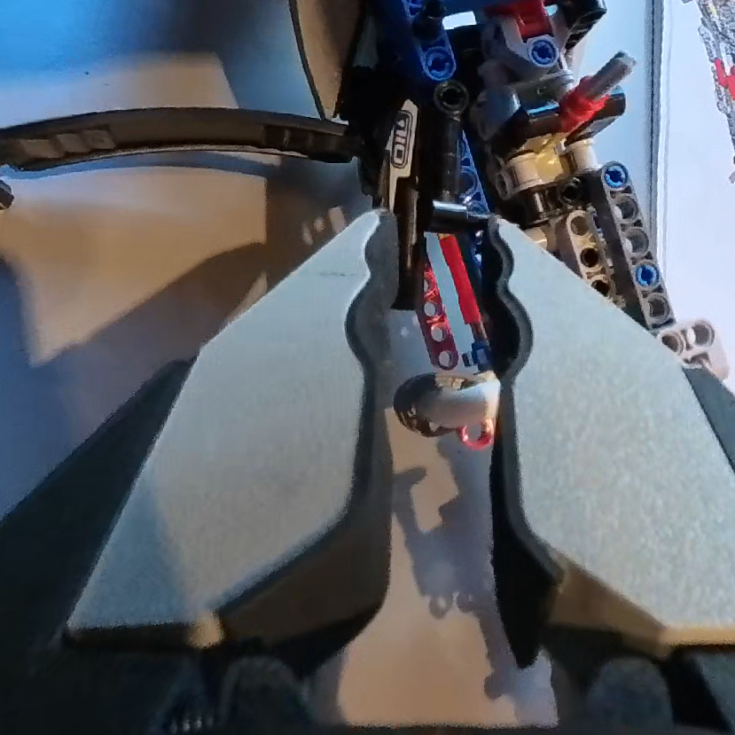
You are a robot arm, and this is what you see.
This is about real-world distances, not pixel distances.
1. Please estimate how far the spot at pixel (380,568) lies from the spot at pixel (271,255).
0.153 metres
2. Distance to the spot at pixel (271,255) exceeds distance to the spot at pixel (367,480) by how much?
0.143 metres
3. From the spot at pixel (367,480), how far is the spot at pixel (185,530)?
0.019 metres
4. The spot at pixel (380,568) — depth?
0.085 metres
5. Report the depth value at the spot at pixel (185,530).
0.077 metres
